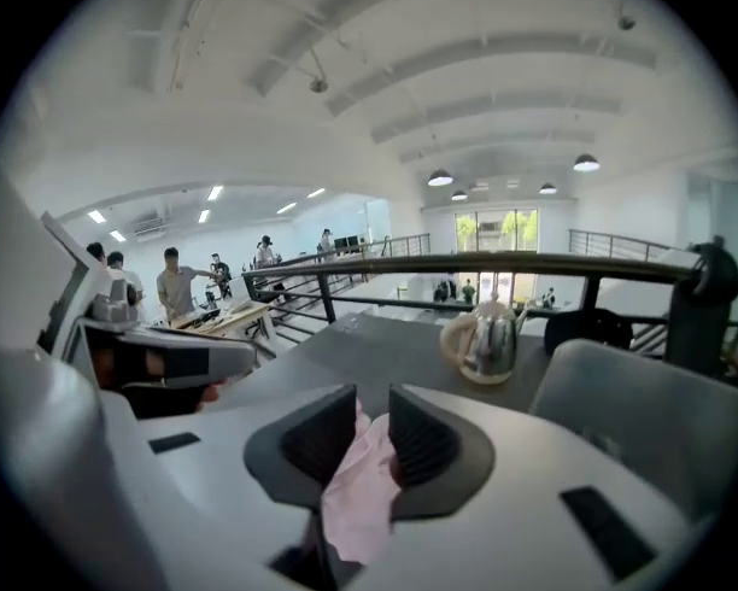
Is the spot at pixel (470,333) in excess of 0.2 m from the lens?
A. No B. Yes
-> B.
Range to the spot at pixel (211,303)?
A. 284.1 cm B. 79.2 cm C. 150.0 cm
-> C.
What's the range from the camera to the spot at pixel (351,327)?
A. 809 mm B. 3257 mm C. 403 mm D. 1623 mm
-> A.
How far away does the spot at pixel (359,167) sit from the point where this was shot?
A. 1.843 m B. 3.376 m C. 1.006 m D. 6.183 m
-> B.
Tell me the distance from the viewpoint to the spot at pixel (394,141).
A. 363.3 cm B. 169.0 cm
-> A.
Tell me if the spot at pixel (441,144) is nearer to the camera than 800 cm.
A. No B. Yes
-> B.
